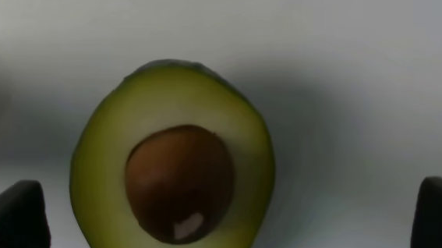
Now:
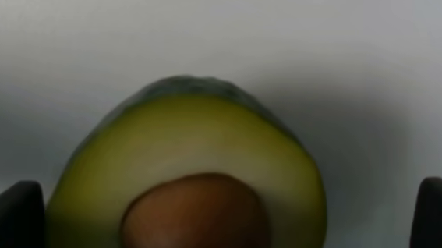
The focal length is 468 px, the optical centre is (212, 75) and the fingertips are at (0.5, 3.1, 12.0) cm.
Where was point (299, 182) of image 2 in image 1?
[251, 131]
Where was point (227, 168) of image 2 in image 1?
[197, 121]
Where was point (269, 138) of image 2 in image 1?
[226, 98]
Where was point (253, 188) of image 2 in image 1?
[218, 135]
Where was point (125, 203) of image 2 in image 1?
[128, 150]
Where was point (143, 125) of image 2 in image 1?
[138, 91]
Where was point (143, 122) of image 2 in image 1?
[138, 88]
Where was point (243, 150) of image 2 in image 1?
[208, 107]
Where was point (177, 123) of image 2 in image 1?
[161, 88]
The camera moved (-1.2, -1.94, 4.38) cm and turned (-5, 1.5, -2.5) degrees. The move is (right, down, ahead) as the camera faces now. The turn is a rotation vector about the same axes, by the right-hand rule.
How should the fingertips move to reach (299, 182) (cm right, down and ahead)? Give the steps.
Same point in image 1: (251, 131)
Lens distortion: small
Without the rotation = (251, 131) rotated by (5, -1.5, 2.5) degrees = (237, 91)
Shift in y = 91 - 182 = -91 px
Pixels from centre = 91 - 75 = 16 px
Depth = (focal length × move down - pixels from centre × move ahead) / shift = (468 × (-1.94) - 16 × 4.38) / (-91) = (-907.92 - 70.08) / (-91) = -978 / (-91) = 10.7 cm
Right of the camera = (x - centre x) × depth / focal length = (299 - 212) × 10.7 / 468 = 2.0 cm
Down from the camera = (y - centre y) × depth / focal length = (182 - 75) × 10.7 / 468 = 2.4 cm
Offset = (right, down, depth) - fingertips = (2.0, 2.4, 10.7) - (0.5, 3.1, 12.0) = (1.5, -0.7, -1.3) cm
Between the fingers? maybe
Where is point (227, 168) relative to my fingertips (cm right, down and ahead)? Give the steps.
Same point in image 1: (197, 121)
Lens distortion: small
Without the rotation = (197, 121) rotated by (5, -1.5, 2.5) degrees = (184, 79)
Shift in y = 79 - 168 = -89 px
Pixels from centre = 79 - 75 = 4 px
Depth = (focal length × move down - pixels from centre × move ahead) / shift = (468 × (-1.94) - 4 × 4.38) / (-89) = (-907.92 - 17.52) / (-89) = -925.44 / (-89) = 10.4 cm
Right of the camera = (x - centre x) × depth / focal length = (227 - 212) × 10.4 / 468 = 0.3 cm
Down from the camera = (y - centre y) × depth / focal length = (168 - 75) × 10.4 / 468 = 2.1 cm
Offset = (right, down, depth) - fingertips = (0.3, 2.1, 10.4) - (0.5, 3.1, 12.0) = (-0.2, -1.0, -1.6) cm
Between the fingers? maybe
